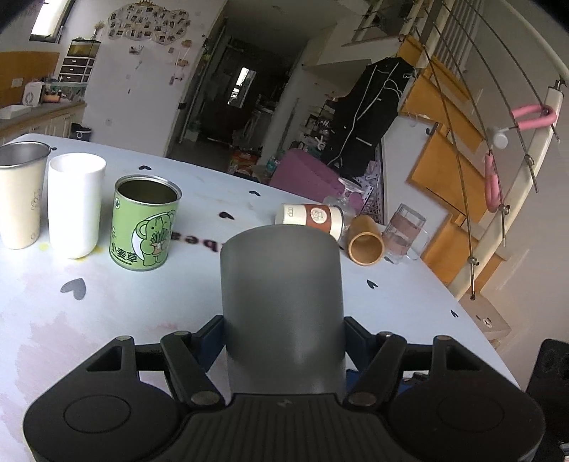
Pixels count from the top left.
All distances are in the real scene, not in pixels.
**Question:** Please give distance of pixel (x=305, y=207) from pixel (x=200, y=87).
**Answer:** I'd say 144.3 inches.

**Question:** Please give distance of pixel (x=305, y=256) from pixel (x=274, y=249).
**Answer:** I'd say 0.6 inches.

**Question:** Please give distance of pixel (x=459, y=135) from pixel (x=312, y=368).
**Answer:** I'd say 52.4 inches.

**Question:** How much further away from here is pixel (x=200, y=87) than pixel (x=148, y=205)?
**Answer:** Looks like 110.0 inches.

